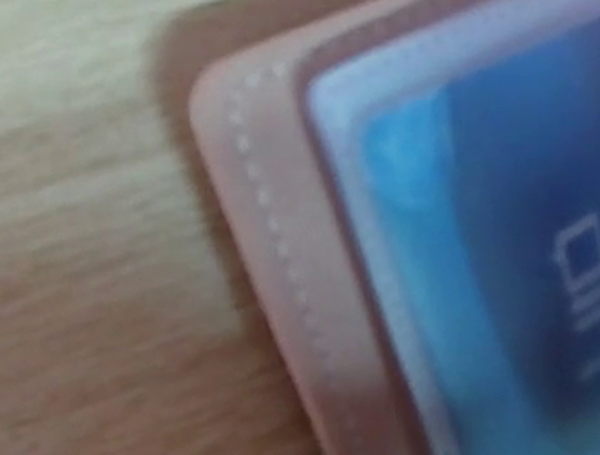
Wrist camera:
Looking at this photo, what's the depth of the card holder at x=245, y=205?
About 81mm.
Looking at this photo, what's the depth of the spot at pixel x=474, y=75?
About 81mm.
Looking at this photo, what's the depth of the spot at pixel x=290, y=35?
About 81mm.
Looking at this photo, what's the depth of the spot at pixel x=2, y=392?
About 78mm.
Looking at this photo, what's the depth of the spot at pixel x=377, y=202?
About 80mm.
